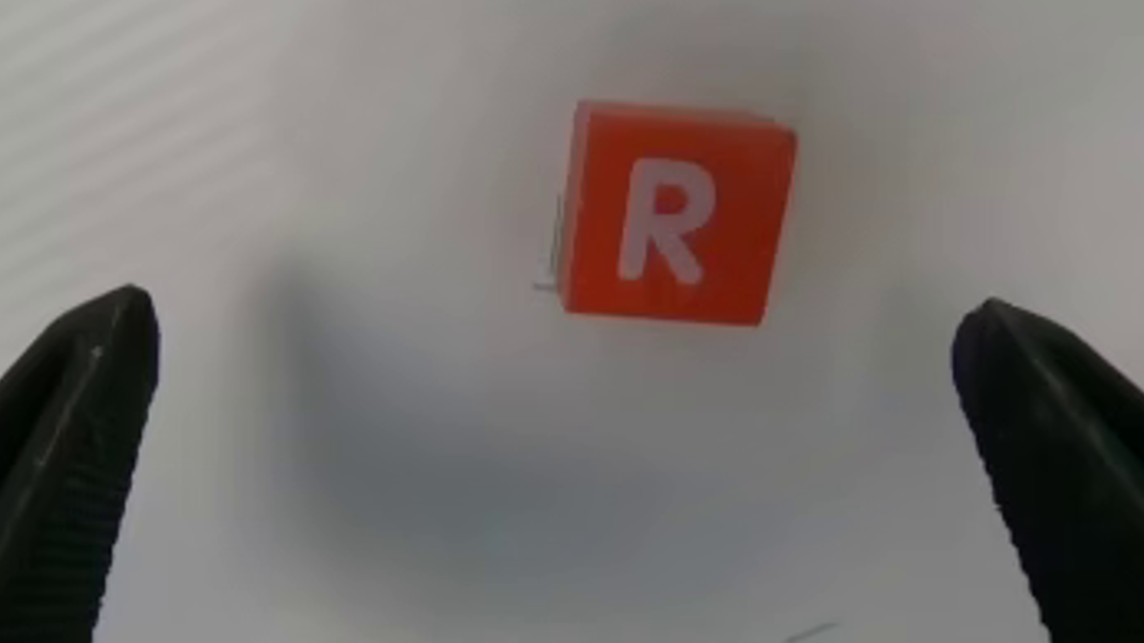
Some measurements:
Prompt: gripper aperture needed for the block @ 677,179, in cm? Leave out the unit.
Response: 3.1

Prompt: How far is the block @ 677,179 from where the picture was taken, in cm? Leave out the unit.
Response: 14.8

